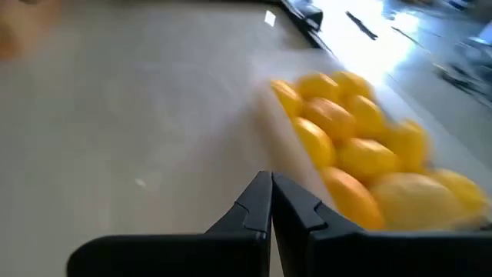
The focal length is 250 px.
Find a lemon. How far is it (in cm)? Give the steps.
Pixel: (361, 154)
Edges: (342, 145), (387, 172)
Size in the image = √((387 − 342)² + (172 − 145)²) = 52 px
Real size ≈ 5.3 cm
Depth = focal length × real size / size in the image = 250 × 5.3 / 52 = 25.5 cm
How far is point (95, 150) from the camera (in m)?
0.26
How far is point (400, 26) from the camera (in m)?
3.31
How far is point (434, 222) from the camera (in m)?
0.20
